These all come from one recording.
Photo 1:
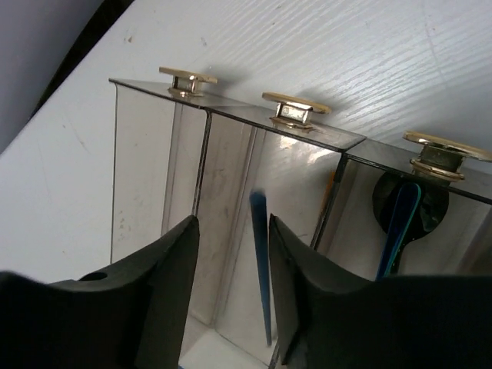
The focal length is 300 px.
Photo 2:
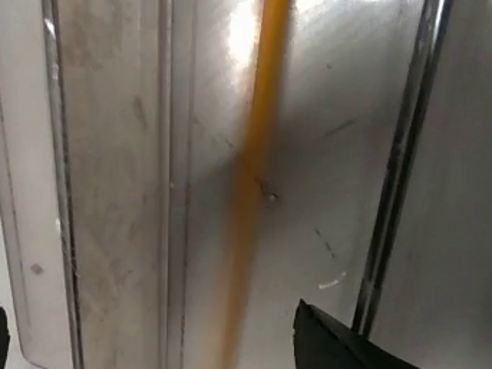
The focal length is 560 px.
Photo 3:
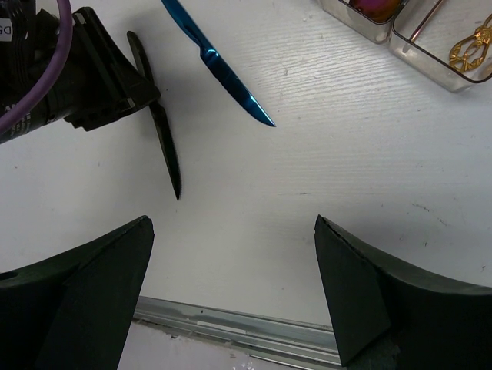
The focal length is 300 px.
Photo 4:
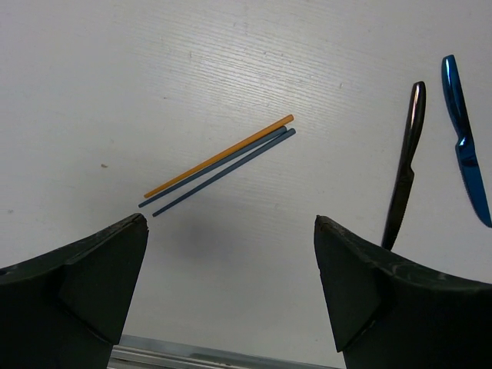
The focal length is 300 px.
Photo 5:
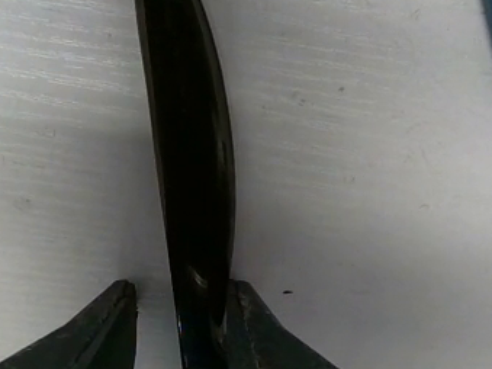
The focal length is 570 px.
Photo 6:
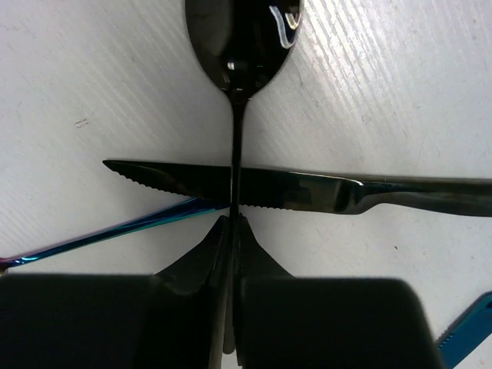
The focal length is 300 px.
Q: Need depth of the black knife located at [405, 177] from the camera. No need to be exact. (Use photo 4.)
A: That's 35 centimetres.
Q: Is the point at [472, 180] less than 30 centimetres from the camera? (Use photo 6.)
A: Yep.
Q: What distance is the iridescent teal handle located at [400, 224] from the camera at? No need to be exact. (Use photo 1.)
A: Looks like 18 centimetres.
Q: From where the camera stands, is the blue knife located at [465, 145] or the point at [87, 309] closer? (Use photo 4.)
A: That would be the point at [87, 309].
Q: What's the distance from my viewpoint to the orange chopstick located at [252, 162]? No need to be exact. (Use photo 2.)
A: It's about 19 centimetres away.
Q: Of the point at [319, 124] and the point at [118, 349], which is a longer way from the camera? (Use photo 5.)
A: The more distant is the point at [319, 124].
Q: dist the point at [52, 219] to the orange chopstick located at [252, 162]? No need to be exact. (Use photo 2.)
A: Approximately 9 centimetres.
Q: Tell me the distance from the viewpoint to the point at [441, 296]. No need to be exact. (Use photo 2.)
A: Its depth is about 18 centimetres.
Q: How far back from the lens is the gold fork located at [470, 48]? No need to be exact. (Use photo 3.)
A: I'd estimate 25 centimetres.
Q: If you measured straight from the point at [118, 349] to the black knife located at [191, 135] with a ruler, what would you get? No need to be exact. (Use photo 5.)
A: It comes to 5 centimetres.
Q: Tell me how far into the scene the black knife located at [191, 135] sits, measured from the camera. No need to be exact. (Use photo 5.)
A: That's 12 centimetres.
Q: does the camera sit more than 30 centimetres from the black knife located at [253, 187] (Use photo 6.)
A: Nope.
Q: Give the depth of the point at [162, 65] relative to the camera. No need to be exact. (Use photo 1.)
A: 25 centimetres, roughly.
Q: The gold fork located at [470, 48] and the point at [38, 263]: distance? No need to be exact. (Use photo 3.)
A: The distance is about 33 centimetres.
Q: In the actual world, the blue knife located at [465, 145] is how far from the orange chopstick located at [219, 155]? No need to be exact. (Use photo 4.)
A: My estimate is 29 centimetres.
